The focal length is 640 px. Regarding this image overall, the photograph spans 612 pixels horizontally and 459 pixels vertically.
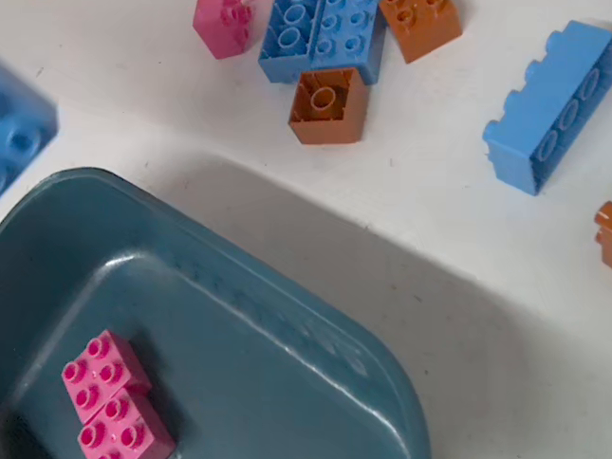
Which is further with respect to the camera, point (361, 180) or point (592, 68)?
point (361, 180)

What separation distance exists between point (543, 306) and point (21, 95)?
0.209m

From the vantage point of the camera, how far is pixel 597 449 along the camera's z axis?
24.1 cm

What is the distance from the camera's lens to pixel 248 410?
0.293m

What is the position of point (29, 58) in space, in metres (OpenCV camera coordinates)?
(-0.221, -0.128, 0.491)

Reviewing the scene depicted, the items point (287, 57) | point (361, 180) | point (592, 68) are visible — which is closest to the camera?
point (592, 68)

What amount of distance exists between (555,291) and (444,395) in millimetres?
60

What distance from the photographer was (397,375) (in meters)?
0.211

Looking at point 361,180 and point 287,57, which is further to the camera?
point 287,57

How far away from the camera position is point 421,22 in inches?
12.93

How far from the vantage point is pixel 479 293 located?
0.918 ft

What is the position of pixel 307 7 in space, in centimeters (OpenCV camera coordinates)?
(0.0, -12.1, 36.7)

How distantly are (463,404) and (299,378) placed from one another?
7.1 cm

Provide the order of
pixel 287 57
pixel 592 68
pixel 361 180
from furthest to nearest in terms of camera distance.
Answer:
pixel 287 57
pixel 361 180
pixel 592 68

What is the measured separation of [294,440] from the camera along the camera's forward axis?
0.918ft

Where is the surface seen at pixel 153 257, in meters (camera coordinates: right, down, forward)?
(-0.085, 0.014, 0.347)

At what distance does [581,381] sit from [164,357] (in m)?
0.188

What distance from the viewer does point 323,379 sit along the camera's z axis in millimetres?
286

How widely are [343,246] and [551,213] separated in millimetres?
93

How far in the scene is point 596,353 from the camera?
0.254 m

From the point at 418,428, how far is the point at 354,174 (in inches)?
6.02

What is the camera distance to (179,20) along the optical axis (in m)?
0.437
